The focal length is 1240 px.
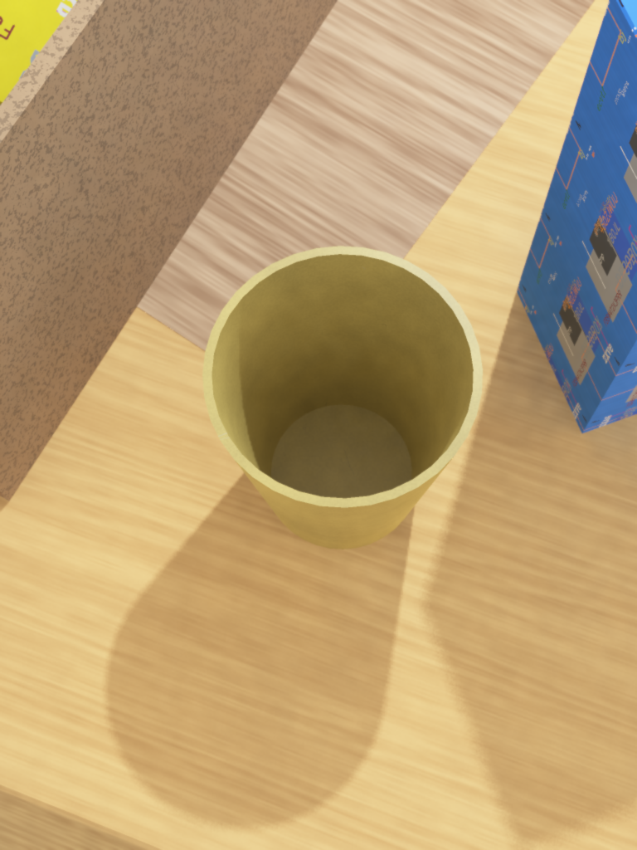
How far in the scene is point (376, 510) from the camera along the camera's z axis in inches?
15.96

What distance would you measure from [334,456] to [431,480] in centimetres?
11.3

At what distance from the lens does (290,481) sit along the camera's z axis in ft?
1.659

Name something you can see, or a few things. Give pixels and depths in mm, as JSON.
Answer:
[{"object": "cup", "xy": [342, 389], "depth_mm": 504}]

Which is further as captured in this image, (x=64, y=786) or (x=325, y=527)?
(x=64, y=786)

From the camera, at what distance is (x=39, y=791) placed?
47.1cm

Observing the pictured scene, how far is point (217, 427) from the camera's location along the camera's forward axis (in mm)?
397

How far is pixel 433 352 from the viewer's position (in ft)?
1.443

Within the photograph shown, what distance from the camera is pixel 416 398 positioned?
0.476m

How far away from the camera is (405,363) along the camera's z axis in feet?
1.524

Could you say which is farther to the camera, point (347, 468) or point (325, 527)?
point (347, 468)

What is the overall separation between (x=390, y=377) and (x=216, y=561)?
4.03 inches

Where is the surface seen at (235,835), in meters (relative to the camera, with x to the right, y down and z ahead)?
(-0.031, 0.154, 0.465)

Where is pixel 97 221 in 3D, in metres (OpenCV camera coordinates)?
(-0.082, -0.075, 0.457)

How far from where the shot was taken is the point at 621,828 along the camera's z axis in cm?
46.4

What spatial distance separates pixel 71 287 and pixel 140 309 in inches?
2.90

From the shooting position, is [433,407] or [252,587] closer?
[433,407]

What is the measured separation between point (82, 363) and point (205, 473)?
0.068 meters
